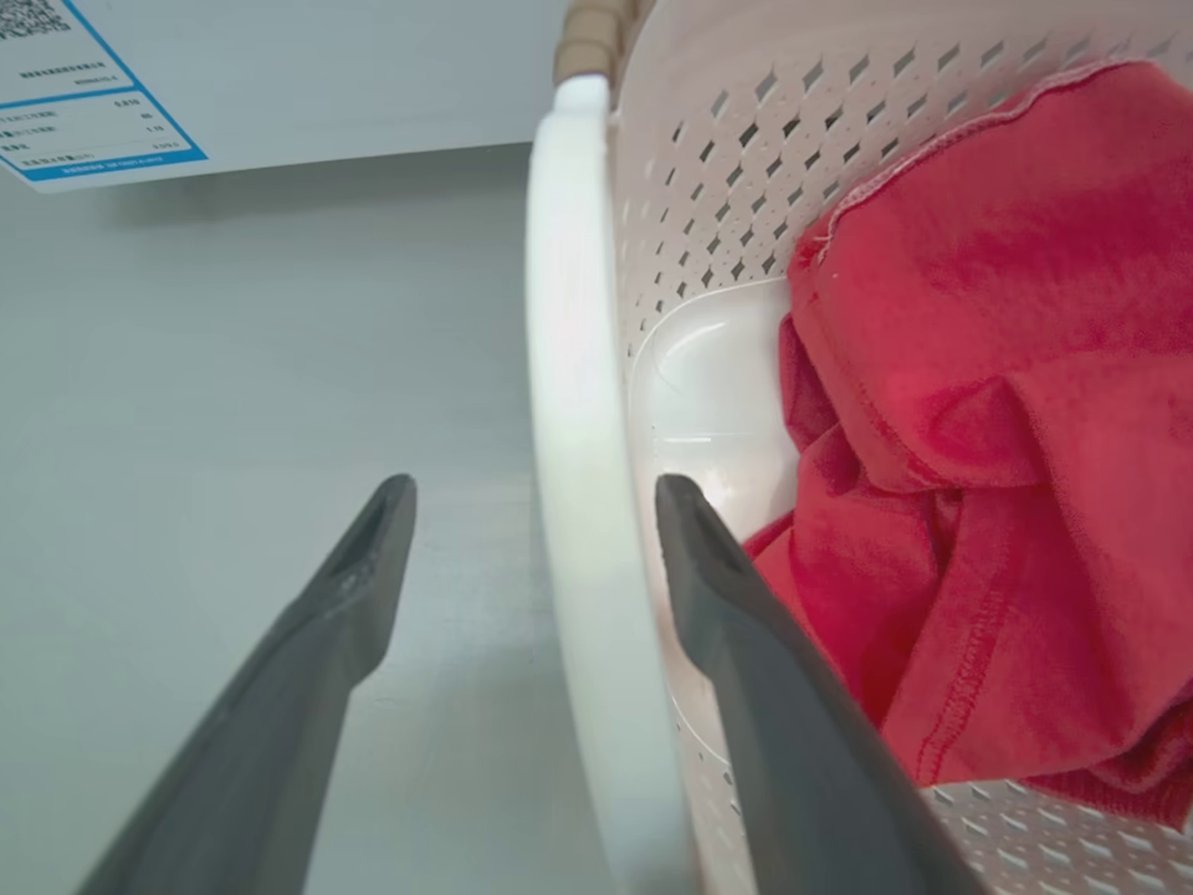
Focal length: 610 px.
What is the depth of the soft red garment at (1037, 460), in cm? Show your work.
Physical size ≈ 17.2 cm
Opposite edges: (1037, 100), (1037, 783)
Size in pixels = 783 - 100 = 683 px
Depth = focal length × physical size / size in pixels = 610 × 17.2 / 683 = 15.4 cm
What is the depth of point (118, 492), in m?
0.23
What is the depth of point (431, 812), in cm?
21.1
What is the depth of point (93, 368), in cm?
24.3
